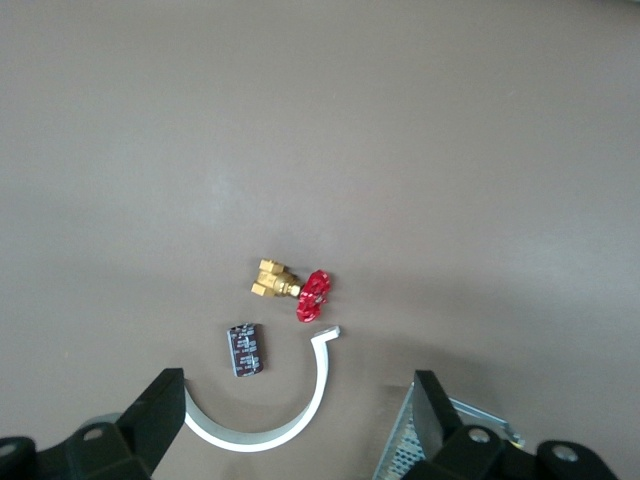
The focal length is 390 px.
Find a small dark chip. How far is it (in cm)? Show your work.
Position in the image: (245, 350)
Opposite edges: (242, 324), (247, 376)
Apparent size = sqrt((247 - 242)**2 + (376 - 324)**2) = 52 px
Physical size ~ 5.0 cm
Distance from the camera = focal length * physical size / apparent size = 390 * 5.0 / 52 = 37.5 cm
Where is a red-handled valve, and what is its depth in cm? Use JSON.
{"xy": [296, 289], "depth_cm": 37.3}
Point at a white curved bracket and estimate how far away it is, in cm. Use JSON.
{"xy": [293, 424], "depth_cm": 38.5}
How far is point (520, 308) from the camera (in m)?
0.382
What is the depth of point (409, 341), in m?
0.390
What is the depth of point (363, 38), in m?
0.396
